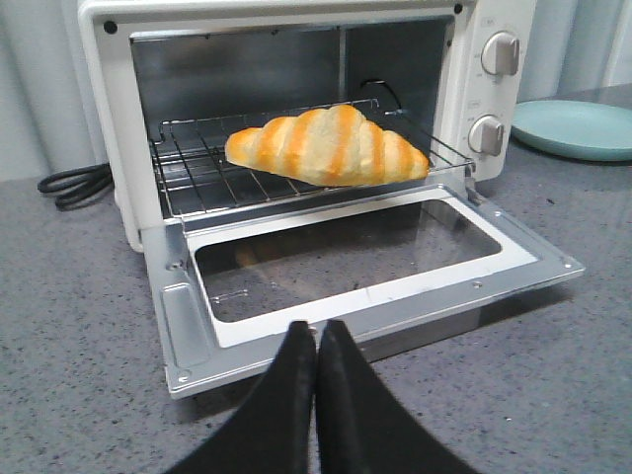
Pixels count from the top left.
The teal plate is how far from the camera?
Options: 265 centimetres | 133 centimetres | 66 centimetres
66 centimetres
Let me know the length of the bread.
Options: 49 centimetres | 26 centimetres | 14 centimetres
14 centimetres
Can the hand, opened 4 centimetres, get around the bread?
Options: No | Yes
No
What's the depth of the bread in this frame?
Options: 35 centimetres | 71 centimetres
35 centimetres
